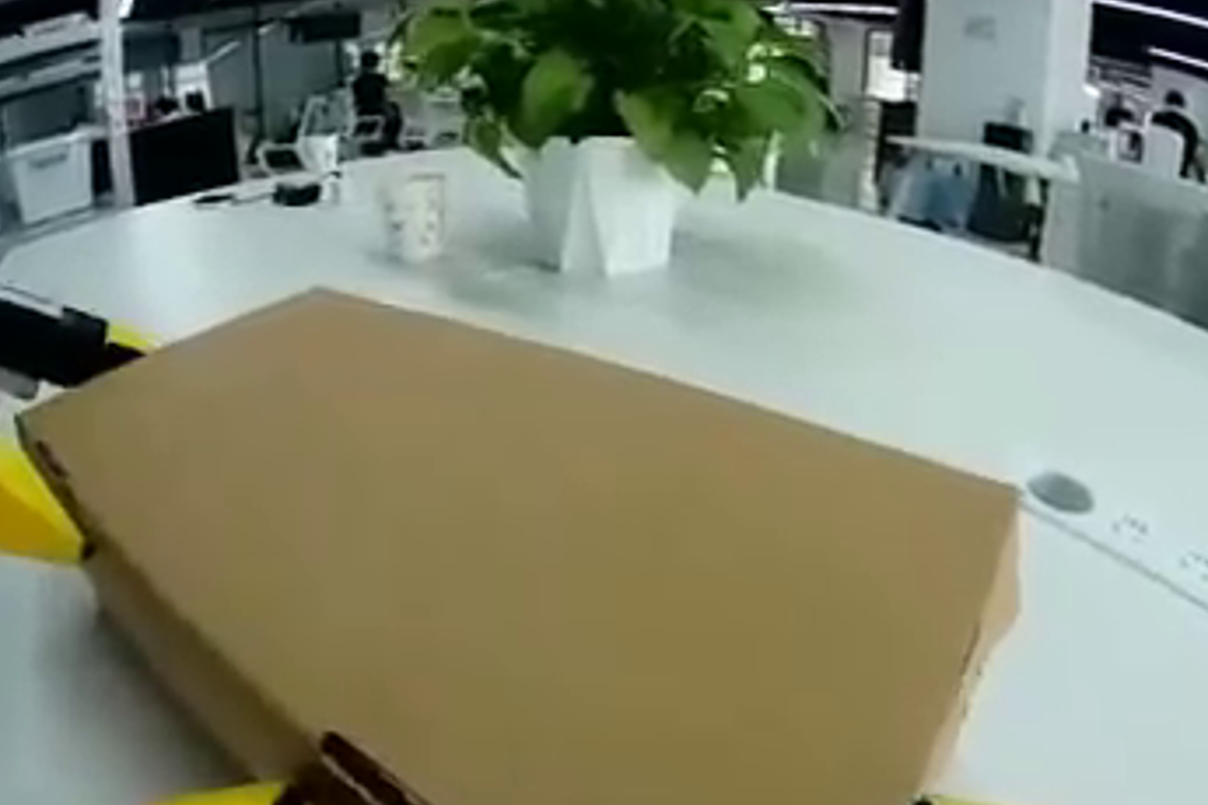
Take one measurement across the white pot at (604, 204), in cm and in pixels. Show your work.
Physical size: about 13.4 cm
Opposite edges: (530, 211), (676, 202)
Size in pixels = sqrt((676 - 530)^2 + (211 - 202)^2) = 146 px
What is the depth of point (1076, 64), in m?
4.073
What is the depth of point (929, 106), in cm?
461.8
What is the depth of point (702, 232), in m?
0.824
